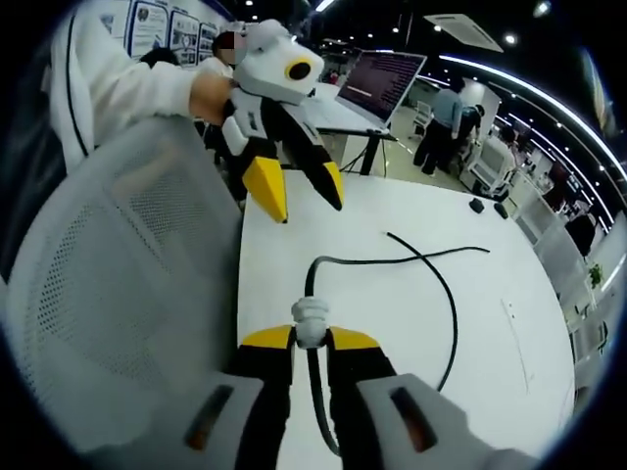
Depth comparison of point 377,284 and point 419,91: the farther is point 419,91.
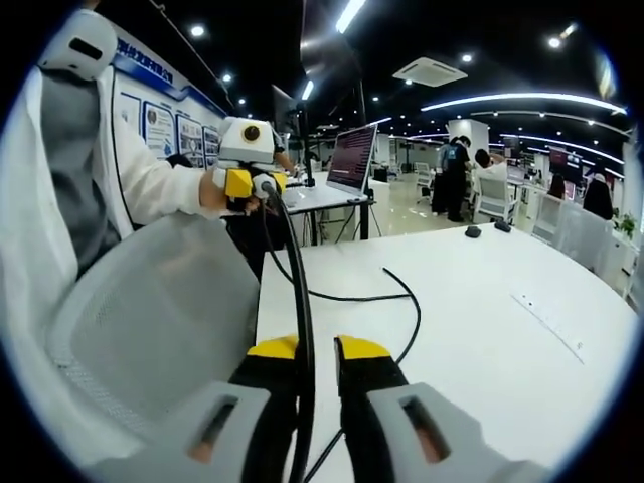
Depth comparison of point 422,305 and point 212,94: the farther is point 212,94.
